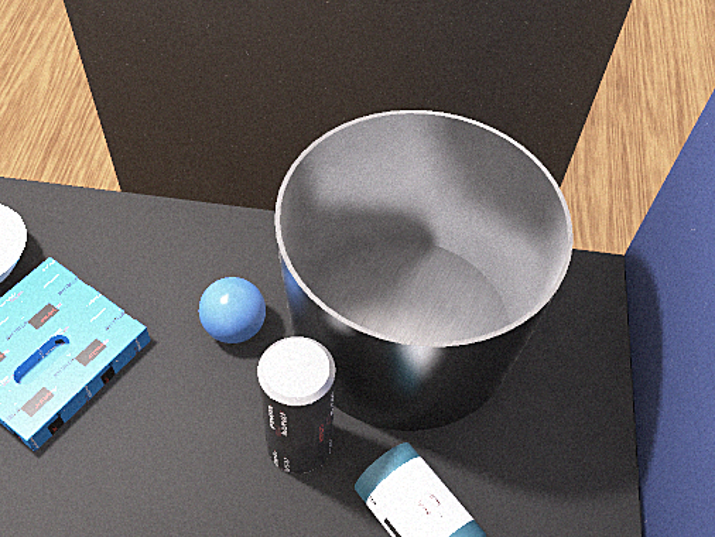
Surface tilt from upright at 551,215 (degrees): 3
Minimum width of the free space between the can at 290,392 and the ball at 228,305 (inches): 3
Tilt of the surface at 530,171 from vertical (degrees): 3
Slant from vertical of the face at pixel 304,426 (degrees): 0
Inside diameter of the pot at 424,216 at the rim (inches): 8
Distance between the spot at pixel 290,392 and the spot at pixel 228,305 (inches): 6
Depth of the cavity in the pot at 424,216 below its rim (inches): 6
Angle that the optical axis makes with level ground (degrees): 55
